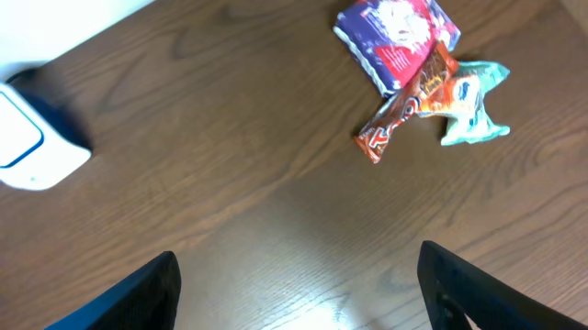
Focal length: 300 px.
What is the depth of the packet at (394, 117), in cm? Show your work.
Physical size ≈ 17.1 cm
Edges: (364, 151), (449, 56)
Apparent size = √((449 − 364)² + (151 − 56)²) = 127 px
Depth = focal length × physical size ÷ apparent size = 300 × 17.1 ÷ 127 = 40.4 cm
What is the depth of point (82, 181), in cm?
43.6
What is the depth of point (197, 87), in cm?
44.9
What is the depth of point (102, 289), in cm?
42.4
